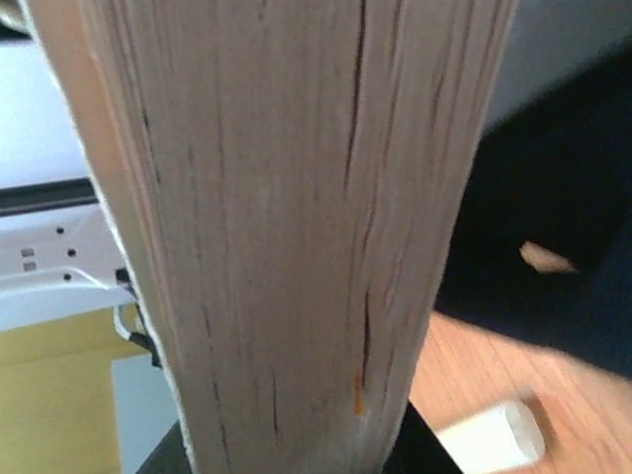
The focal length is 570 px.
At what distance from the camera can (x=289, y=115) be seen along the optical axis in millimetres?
46

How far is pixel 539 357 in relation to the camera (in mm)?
214

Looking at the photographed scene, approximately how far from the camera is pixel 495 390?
244mm

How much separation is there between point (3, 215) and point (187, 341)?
794 millimetres

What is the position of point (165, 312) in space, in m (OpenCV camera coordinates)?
(-0.014, 0.007, 0.052)

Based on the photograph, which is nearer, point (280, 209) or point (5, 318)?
point (280, 209)

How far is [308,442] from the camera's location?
65 millimetres

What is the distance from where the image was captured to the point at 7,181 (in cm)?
74.8

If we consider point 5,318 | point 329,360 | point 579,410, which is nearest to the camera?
point 329,360

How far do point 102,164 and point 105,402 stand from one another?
3.114m

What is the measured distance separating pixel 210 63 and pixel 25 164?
0.790 m

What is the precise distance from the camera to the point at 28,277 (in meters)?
0.402

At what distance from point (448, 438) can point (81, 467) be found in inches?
110.70

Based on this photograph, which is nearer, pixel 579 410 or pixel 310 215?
pixel 310 215

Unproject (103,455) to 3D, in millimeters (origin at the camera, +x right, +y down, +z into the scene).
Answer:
(-1010, 1037, 2692)

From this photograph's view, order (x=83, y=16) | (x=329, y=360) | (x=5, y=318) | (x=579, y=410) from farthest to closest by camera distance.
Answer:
1. (x=5, y=318)
2. (x=579, y=410)
3. (x=329, y=360)
4. (x=83, y=16)

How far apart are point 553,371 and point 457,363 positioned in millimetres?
67

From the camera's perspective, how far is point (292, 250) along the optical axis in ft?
0.169

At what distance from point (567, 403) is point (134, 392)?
3.052 meters

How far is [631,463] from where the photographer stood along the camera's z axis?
18.1cm

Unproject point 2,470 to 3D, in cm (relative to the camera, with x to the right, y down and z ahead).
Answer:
(-142.3, 105.6, 254.4)

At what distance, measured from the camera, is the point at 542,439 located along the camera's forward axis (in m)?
0.217

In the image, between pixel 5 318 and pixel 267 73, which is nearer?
pixel 267 73
